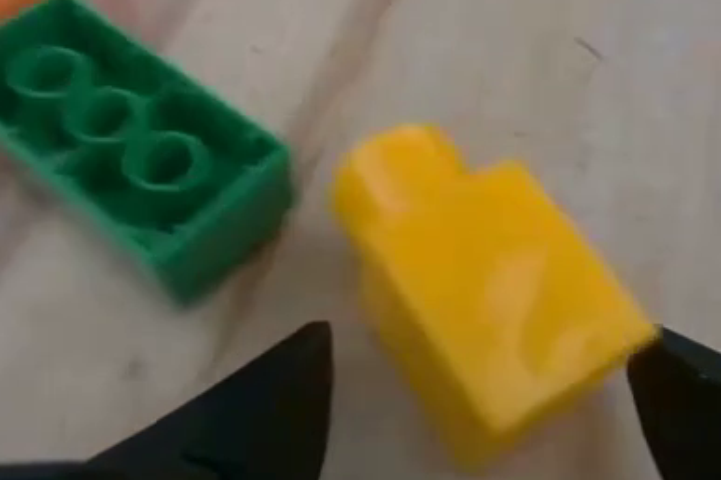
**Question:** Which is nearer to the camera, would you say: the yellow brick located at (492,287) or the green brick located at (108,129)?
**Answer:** yellow brick

